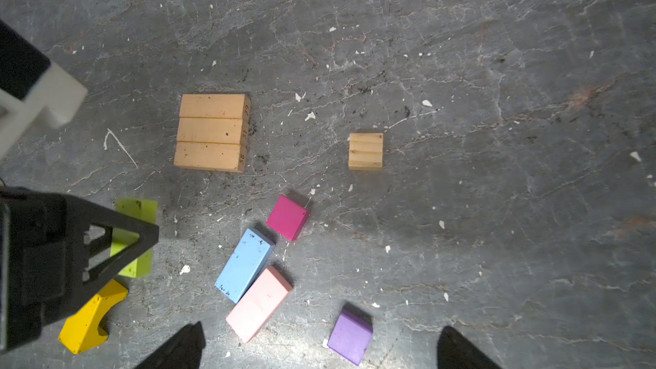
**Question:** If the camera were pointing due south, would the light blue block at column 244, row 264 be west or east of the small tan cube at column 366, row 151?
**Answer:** east

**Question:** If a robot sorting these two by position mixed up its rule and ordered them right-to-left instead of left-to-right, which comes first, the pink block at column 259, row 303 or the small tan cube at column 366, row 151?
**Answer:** the small tan cube

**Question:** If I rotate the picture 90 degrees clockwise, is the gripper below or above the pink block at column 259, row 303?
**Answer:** below

